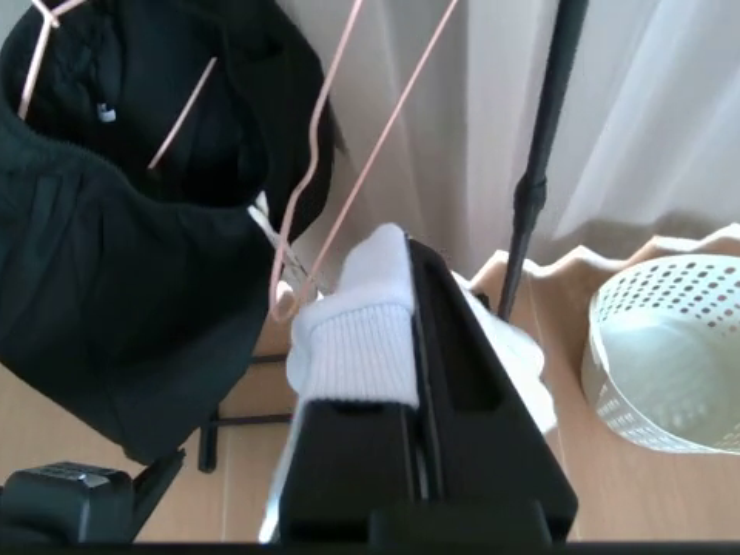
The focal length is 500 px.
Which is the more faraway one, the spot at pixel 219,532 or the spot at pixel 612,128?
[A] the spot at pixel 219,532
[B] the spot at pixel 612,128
A
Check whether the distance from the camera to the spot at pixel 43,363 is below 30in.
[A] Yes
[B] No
A
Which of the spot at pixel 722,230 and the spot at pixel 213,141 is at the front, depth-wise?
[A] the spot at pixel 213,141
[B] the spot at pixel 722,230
A
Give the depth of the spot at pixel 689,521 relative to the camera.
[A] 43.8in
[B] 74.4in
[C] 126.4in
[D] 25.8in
A
